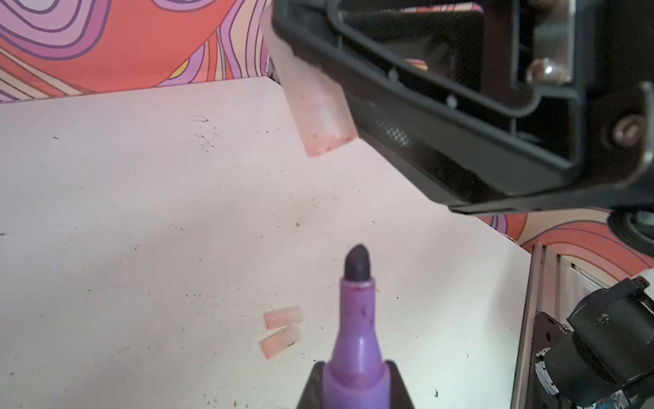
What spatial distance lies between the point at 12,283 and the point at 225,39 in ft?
1.890

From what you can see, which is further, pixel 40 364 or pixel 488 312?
pixel 488 312

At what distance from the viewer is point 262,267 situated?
365 millimetres

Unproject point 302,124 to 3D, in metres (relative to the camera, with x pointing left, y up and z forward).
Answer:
(0.007, 0.021, 0.088)

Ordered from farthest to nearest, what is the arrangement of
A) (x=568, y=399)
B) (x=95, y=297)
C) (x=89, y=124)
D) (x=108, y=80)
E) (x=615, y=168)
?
(x=108, y=80), (x=89, y=124), (x=568, y=399), (x=95, y=297), (x=615, y=168)

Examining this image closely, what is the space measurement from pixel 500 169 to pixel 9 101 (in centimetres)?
65.3

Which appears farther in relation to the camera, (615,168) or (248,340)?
(248,340)

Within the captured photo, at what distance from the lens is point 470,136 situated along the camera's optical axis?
0.076 meters

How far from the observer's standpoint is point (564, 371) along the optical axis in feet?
1.027

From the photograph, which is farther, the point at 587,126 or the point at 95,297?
the point at 95,297

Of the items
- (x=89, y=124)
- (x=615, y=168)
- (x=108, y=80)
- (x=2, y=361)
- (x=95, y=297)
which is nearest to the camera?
(x=615, y=168)

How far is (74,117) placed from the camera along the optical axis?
469 mm

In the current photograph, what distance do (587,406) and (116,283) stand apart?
49.5cm

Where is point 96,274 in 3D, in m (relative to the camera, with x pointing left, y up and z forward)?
(0.215, -0.061, 0.309)

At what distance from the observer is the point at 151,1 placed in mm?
554

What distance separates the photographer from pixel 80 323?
27.5 centimetres

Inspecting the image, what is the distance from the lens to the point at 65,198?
14.32 inches

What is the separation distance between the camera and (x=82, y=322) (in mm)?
275

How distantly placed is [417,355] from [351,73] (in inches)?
12.81

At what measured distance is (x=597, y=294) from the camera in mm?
296

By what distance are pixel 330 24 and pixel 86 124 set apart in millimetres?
520

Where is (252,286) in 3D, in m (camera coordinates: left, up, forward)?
(0.079, -0.083, 0.344)

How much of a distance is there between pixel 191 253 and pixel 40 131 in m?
0.268
